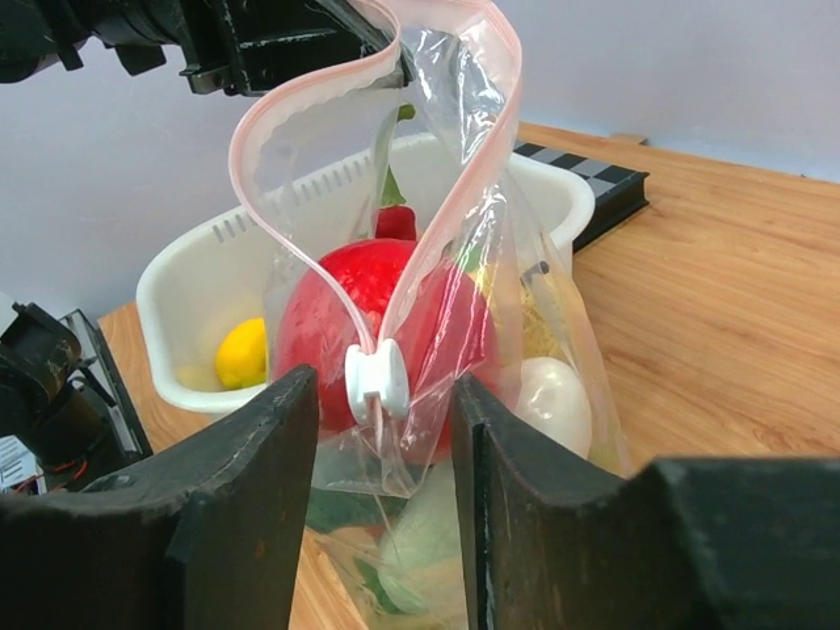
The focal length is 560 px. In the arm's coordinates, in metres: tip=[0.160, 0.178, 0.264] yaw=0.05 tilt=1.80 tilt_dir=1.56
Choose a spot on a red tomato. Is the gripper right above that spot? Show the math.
Red tomato: pixel (444, 335)
Going straight down, the gripper lands: below the picture
Gap right in the picture ~ 0.018 m
Gap up in the picture ~ 0.009 m
Picture right, in the arm's axes = (cos(yaw), sin(yaw)) = (cos(0.05), sin(0.05)) = (0.999, 0.050)
Picture up, in the arm's axes = (-sin(yaw), cos(yaw)) = (-0.050, 0.999)
Move = gap right * picture right + gap up * picture up = 0.018 * (0.999, 0.050) + 0.009 * (-0.050, 0.999) = (0.018, 0.010) m
Target = tip + move = (0.160, 0.178) + (0.018, 0.010) = (0.178, 0.188) m
Distance to move = sqrt(0.018**2 + 0.010**2) = 0.021 m
Lined up (within 0.02 m)? 0.021 >= 0.02, so no
